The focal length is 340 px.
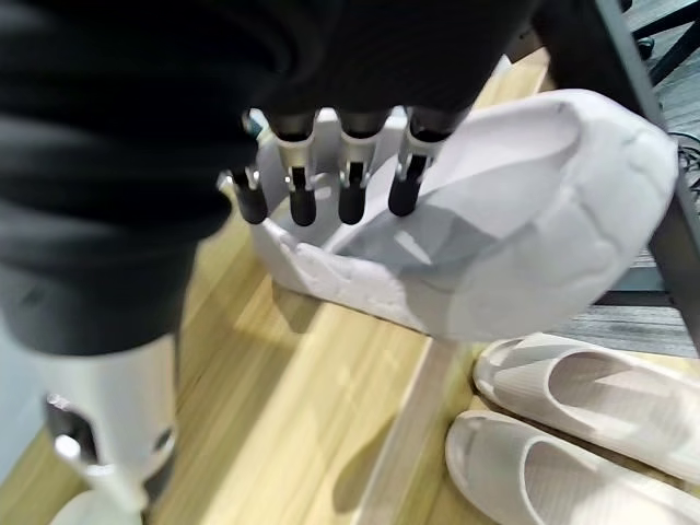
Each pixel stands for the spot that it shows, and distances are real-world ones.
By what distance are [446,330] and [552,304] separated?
37 mm

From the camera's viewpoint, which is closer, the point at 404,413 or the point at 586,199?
the point at 586,199

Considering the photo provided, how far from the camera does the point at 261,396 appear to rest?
0.649 ft

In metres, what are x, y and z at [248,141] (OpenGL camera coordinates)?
(-0.015, 0.024, -0.060)

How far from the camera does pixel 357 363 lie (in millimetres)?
174

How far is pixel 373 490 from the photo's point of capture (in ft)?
0.457

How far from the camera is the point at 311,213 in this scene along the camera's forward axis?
17.8cm

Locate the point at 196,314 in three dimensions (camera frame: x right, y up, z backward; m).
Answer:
(-0.098, -0.025, -0.248)

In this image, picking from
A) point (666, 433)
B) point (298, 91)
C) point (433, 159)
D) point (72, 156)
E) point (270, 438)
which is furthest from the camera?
point (666, 433)

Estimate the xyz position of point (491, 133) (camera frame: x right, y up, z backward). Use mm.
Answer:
(72, 66, -158)

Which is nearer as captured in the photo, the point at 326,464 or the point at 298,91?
the point at 298,91

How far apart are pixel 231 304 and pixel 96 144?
0.217m

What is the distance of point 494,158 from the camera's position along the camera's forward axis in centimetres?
15.8

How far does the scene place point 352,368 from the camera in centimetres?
17.4

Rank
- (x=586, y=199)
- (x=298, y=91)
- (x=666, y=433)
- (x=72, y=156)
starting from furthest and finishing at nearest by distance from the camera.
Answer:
(x=666, y=433)
(x=586, y=199)
(x=298, y=91)
(x=72, y=156)

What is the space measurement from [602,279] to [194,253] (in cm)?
11.8

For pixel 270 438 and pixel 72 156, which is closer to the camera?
pixel 72 156

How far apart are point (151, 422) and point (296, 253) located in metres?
0.111

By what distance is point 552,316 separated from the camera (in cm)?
11.8

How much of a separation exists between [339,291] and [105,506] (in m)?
0.176

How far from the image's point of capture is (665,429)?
278 millimetres

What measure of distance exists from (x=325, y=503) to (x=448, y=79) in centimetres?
15.7

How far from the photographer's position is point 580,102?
0.117 m
